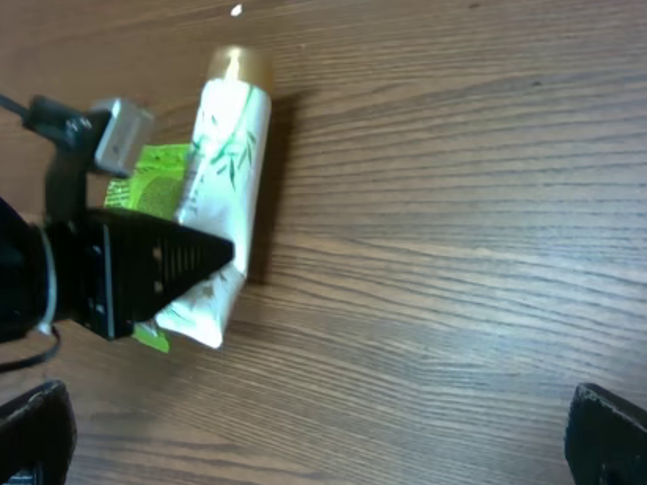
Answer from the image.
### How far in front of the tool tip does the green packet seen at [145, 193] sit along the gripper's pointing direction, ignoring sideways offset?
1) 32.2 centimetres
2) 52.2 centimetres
1)

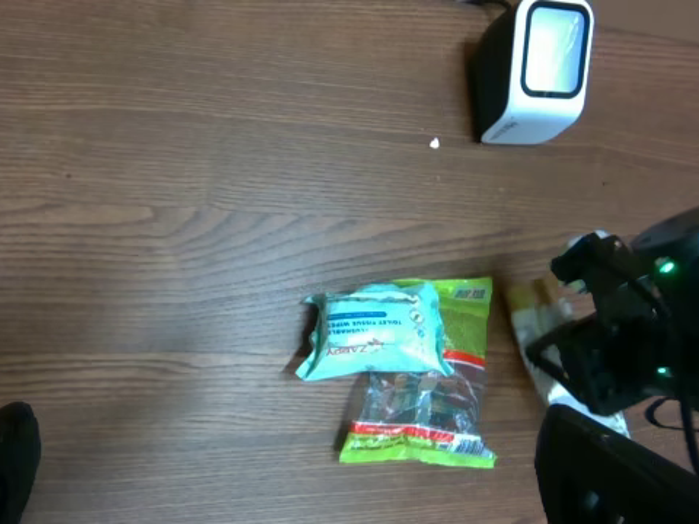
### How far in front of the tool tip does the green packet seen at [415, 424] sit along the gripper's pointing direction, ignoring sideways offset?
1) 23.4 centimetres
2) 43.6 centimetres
1)

